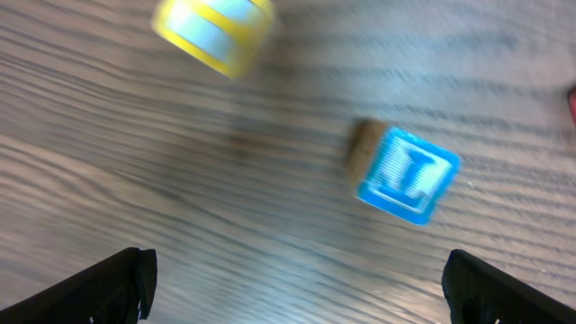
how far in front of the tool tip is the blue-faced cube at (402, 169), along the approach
2.3 cm
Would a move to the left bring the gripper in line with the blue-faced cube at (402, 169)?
No
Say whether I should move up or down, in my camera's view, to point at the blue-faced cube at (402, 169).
Up
